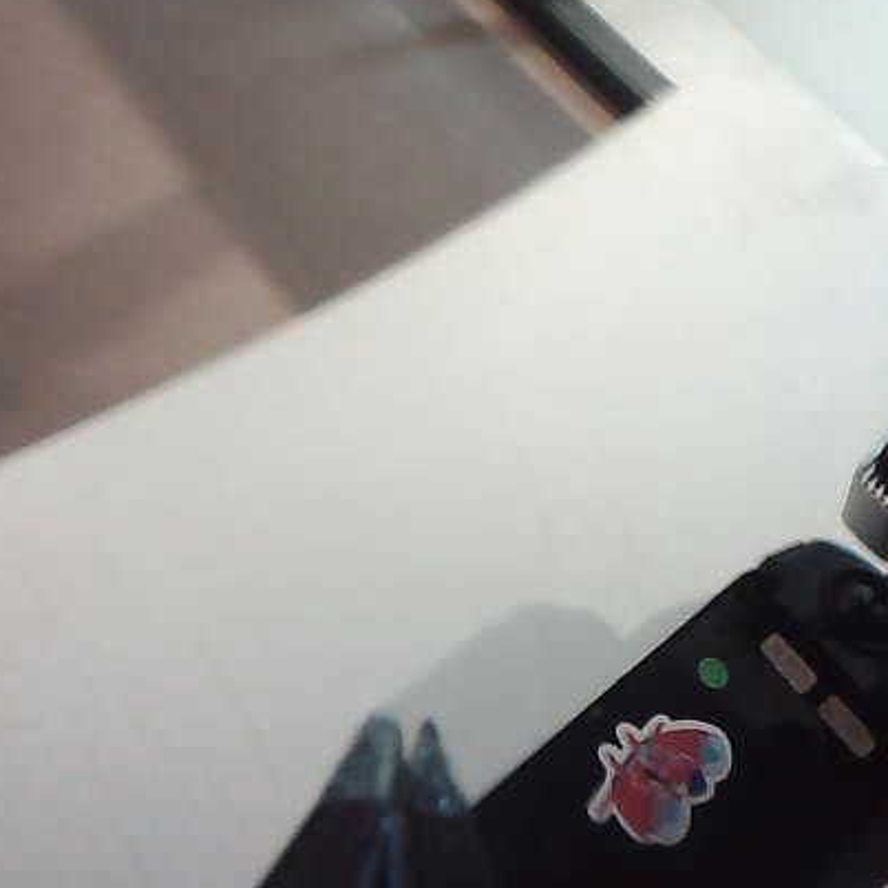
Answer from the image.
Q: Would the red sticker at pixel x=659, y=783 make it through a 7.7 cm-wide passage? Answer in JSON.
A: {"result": true}
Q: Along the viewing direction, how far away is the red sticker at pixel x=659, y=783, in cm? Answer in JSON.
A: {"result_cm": 29.9}
